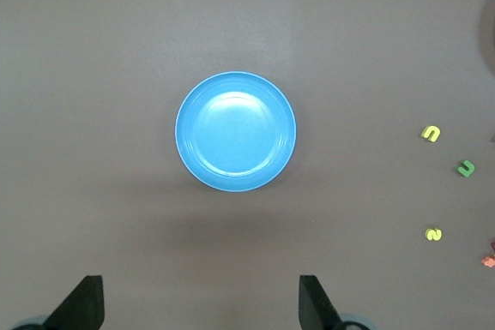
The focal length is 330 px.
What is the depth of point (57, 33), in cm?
54.3
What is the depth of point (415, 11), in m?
0.533
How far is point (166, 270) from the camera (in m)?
0.606
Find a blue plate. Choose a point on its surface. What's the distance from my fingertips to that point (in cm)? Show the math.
Where the fingertips would meet: at (202, 282), depth: about 16.4 cm
Blue plate: at (236, 127), depth: about 56.0 cm
Forward = object depth - fingertip depth = 56.0 - 16.4 = 39.6 cm
Right of the fingertips: about 3.3 cm
Down from the fingertips: about -11.3 cm
Total distance = sqrt(forward^2 + right^2 + down^2) = sqrt(39.6^2 + 3.3^2 + (-11.3)^2) = 41.3 cm
